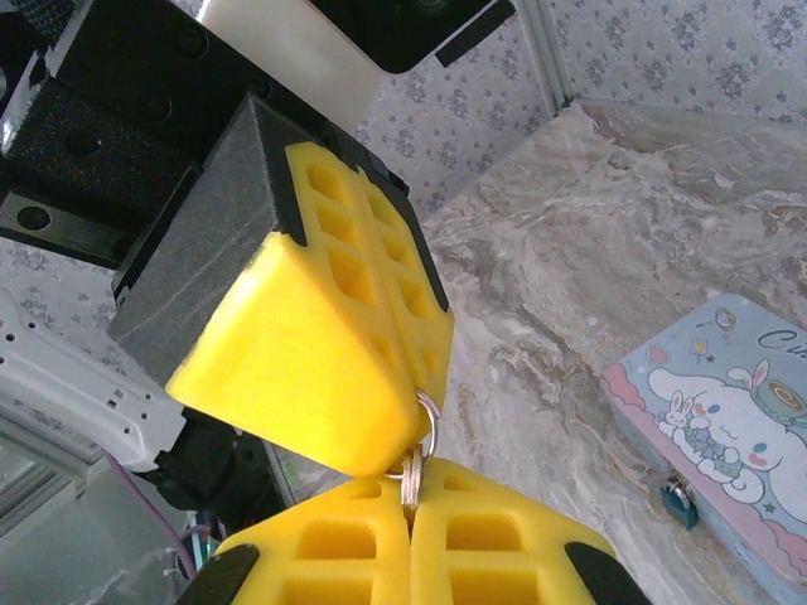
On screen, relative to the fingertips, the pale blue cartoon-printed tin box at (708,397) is higher.
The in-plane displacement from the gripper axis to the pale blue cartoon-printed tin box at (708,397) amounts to 21 centimeters right and 13 centimeters down.
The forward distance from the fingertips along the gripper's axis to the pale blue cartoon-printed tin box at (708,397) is 20 centimeters.
